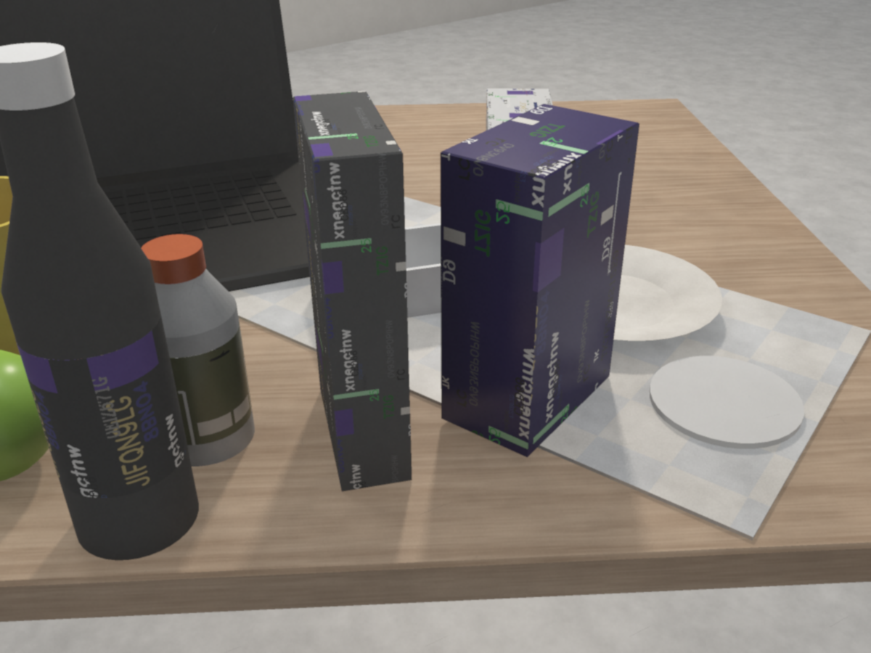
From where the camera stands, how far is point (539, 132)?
17.17 inches

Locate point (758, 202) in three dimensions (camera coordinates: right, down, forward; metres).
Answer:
(0.291, -0.112, 0.771)

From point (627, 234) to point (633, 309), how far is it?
0.137 meters

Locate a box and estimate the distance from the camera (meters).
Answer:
(531, 269), 0.410 meters

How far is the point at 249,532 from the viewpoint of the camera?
425mm

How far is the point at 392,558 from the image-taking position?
1.344ft

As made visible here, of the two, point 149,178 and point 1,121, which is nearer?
point 1,121

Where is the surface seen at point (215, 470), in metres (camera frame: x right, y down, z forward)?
(-0.119, 0.078, 0.465)

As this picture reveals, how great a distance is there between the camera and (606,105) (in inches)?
40.30

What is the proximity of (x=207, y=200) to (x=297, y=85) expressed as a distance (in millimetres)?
2674

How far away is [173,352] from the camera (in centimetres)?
42.9

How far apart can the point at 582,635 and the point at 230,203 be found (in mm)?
718

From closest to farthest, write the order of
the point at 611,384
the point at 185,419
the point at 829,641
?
the point at 185,419 < the point at 611,384 < the point at 829,641

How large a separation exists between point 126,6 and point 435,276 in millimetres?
391

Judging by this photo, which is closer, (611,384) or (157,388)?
(157,388)

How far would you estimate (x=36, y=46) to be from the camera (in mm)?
322

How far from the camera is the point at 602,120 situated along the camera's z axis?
45.2 centimetres

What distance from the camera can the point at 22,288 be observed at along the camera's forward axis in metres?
0.338
